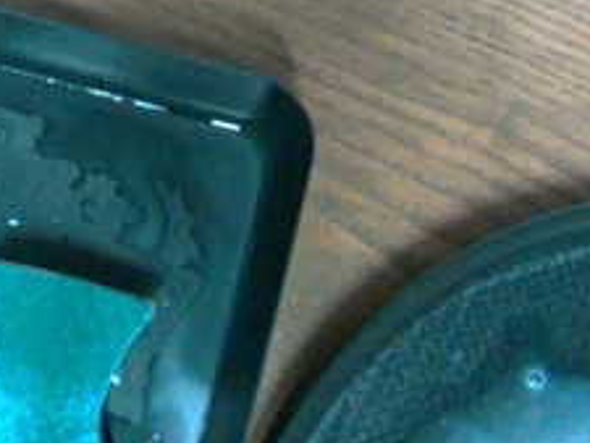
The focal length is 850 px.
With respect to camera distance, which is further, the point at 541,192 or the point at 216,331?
the point at 541,192

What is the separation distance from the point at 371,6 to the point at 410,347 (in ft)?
0.468

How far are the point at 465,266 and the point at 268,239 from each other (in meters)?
0.080

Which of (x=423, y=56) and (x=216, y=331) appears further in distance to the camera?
(x=423, y=56)

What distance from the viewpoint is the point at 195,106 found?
1.129 ft

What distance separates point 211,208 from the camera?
1.132 feet

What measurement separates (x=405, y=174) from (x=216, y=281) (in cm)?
9.1

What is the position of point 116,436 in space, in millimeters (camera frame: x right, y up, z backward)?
(-69, -84, -323)

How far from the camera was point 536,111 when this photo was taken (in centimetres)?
38.6

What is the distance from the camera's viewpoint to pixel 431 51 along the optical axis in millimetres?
380

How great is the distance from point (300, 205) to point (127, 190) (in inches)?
2.78

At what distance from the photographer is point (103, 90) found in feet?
1.115

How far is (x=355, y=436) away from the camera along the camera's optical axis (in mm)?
342

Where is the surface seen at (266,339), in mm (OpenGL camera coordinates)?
(-11, -43, -311)

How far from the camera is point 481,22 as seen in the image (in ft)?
1.269

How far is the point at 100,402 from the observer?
30.2 cm

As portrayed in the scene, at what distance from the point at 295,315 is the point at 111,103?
0.371ft

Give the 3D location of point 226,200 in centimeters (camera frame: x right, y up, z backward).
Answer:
(-2.9, 0.8, -34.7)

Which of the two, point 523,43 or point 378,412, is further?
point 523,43

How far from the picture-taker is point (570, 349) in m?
0.369
